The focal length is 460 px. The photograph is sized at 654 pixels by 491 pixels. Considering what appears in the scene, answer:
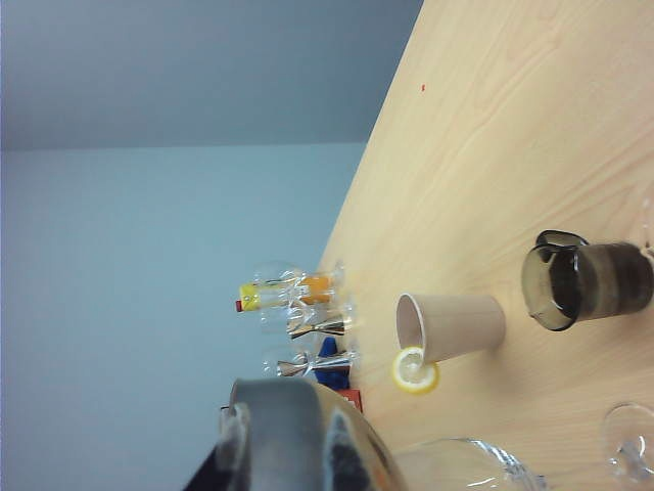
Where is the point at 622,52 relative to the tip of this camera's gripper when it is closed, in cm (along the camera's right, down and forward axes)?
(20.5, -16.6, 21.9)

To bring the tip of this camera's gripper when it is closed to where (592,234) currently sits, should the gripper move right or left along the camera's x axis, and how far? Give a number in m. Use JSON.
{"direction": "right", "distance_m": 0.205}

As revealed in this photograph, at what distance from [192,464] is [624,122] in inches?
76.22

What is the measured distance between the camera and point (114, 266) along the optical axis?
6.896ft

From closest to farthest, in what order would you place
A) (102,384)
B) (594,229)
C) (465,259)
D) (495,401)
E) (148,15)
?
(594,229), (495,401), (465,259), (148,15), (102,384)

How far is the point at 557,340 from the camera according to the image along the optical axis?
399mm

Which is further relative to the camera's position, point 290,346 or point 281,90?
point 281,90

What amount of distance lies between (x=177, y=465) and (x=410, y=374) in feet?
5.57

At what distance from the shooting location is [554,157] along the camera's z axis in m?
0.39

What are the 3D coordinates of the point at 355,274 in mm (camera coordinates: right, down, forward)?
(48, 66, 995)

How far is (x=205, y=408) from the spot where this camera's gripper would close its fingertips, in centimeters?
200.6

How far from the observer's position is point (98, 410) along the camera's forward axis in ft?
6.08

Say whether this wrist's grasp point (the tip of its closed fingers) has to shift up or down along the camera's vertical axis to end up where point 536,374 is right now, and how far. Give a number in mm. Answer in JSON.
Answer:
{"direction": "down", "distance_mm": 83}

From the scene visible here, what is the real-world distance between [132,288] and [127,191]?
19.75 inches

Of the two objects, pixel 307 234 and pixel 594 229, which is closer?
pixel 594 229

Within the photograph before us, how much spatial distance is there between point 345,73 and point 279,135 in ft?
1.72

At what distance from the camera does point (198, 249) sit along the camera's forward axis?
221.3 centimetres

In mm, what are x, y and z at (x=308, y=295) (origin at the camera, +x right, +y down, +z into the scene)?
(-63, 131, 1188)

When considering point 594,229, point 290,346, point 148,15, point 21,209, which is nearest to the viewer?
point 594,229

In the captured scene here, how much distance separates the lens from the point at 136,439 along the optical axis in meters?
1.84

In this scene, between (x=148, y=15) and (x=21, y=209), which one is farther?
(x=21, y=209)

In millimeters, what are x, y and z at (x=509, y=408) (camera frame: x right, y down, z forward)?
(179, 167, 474)

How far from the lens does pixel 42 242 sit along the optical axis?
2.08 metres

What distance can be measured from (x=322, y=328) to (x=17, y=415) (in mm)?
1454

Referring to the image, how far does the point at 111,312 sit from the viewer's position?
2.02m

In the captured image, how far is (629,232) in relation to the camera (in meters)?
0.32

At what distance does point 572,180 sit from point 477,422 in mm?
309
